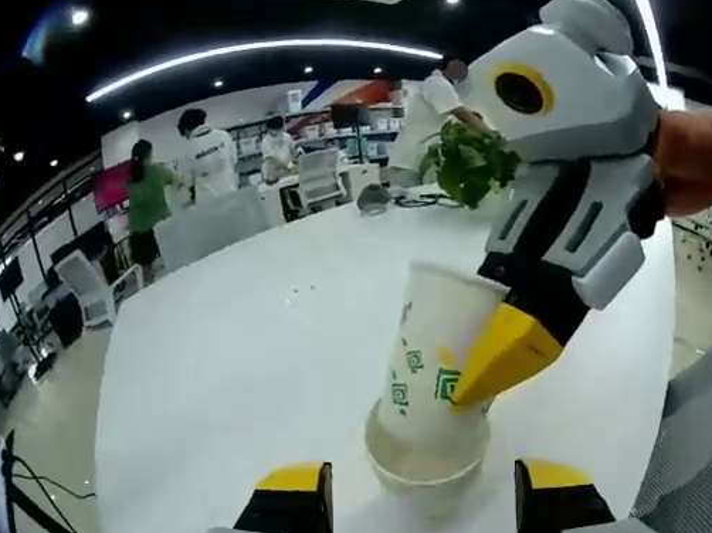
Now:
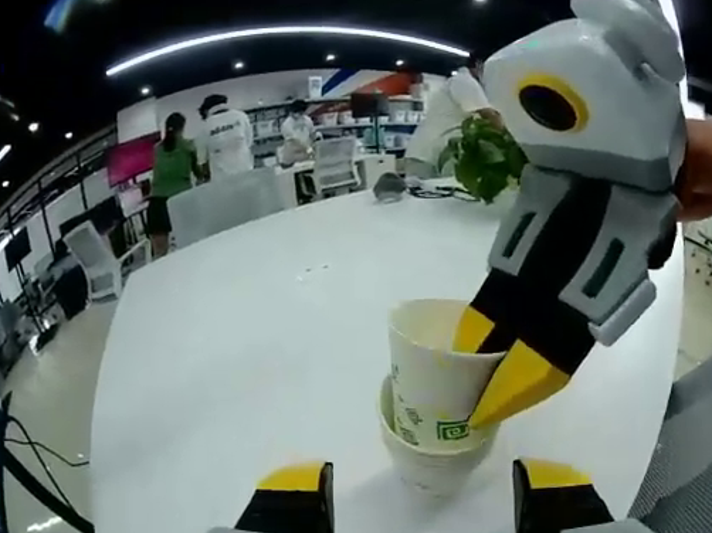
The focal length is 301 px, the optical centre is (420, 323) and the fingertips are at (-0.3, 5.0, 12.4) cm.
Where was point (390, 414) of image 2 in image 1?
[378, 444]
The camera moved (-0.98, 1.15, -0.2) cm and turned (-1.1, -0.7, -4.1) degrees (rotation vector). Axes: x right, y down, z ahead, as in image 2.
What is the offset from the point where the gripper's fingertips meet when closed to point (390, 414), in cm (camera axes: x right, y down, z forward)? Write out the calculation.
In image 1: (378, 444)
Lens distortion: too large to triangulate
Depth by eye: about 17.7 cm
Right of the camera: about -1.8 cm
Down from the camera: about 5.6 cm
From the fingertips = (right, down, depth) - fingertips = (-1.8, 5.6, 17.7) - (-0.3, 5.0, 12.4) = (-1.5, 0.6, 5.3) cm
Between the fingers? no
